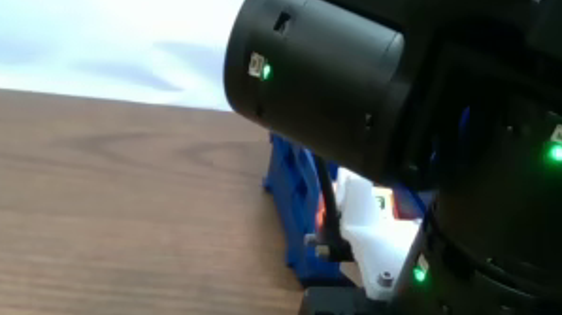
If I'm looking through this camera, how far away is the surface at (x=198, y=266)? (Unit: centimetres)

Around 39.0 cm.

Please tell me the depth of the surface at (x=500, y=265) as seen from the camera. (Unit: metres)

I'd estimate 0.164 m.

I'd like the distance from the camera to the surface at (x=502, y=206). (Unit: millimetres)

The camera is 160 mm from the surface at (x=502, y=206).

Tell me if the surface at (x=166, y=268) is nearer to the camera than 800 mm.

yes

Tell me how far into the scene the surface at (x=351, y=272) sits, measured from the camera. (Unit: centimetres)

It's roughly 27.8 cm from the lens.

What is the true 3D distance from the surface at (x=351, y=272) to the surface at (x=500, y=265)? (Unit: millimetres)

About 120 mm.

